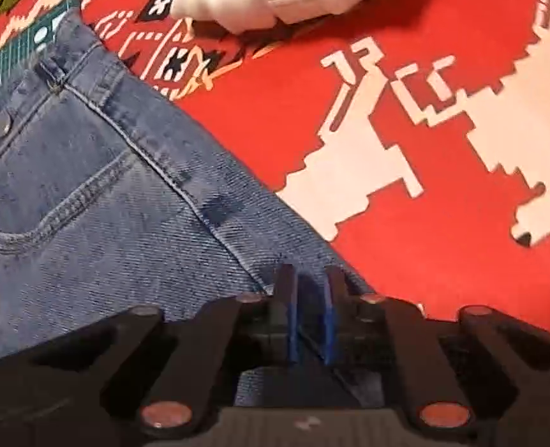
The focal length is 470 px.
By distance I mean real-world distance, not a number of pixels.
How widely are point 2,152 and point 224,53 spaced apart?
14.7 centimetres

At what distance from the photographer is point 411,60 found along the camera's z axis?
0.639 feet

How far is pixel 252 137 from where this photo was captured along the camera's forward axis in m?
0.209

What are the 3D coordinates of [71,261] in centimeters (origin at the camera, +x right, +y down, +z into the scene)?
(-9.4, 2.0, 20.6)

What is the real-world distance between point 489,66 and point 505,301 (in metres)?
0.101

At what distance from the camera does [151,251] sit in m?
0.195

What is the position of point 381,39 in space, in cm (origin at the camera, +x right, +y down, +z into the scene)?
(4.9, -8.4, 20.3)

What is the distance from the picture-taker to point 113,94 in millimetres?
232

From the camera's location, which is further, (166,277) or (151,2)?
(151,2)

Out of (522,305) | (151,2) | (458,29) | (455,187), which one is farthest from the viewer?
(151,2)

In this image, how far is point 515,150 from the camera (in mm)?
167

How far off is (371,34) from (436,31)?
3.1 centimetres

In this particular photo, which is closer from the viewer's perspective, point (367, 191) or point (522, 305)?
point (522, 305)

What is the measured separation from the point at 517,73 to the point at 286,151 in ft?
0.350

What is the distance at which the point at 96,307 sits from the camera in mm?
194

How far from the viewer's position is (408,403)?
58 millimetres

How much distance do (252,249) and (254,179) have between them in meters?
0.031

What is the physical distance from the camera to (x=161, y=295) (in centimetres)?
18.7

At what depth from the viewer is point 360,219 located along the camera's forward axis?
0.593 feet

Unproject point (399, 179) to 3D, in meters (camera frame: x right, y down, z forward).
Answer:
(0.048, -0.017, 0.181)

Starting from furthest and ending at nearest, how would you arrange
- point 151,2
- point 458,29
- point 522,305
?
1. point 151,2
2. point 458,29
3. point 522,305

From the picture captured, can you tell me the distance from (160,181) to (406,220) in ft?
0.352

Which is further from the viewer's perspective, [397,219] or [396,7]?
[396,7]
